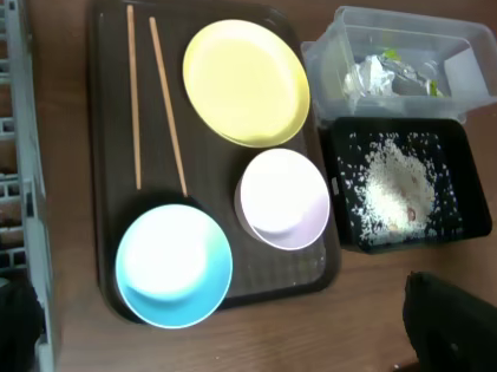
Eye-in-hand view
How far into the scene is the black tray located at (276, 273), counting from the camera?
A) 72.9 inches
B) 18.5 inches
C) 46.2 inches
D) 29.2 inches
B
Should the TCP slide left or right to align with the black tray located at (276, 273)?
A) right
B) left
A
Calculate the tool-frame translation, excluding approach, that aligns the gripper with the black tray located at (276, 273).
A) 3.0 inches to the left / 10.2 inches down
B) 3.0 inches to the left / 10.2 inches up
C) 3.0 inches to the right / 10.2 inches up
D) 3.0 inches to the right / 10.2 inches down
D
